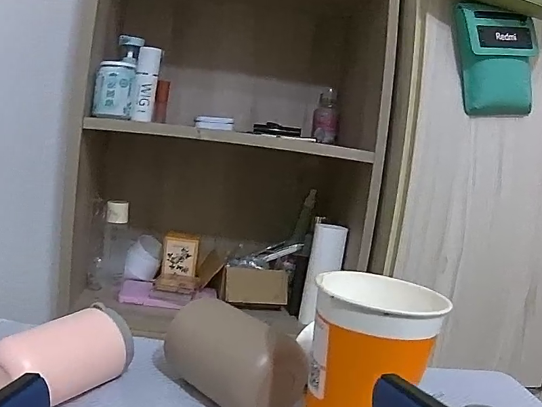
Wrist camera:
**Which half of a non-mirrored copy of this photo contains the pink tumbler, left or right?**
Left.

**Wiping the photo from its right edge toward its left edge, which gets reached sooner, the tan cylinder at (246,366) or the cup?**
The cup.

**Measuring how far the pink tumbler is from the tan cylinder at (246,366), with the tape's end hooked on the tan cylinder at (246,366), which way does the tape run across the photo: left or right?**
Left.

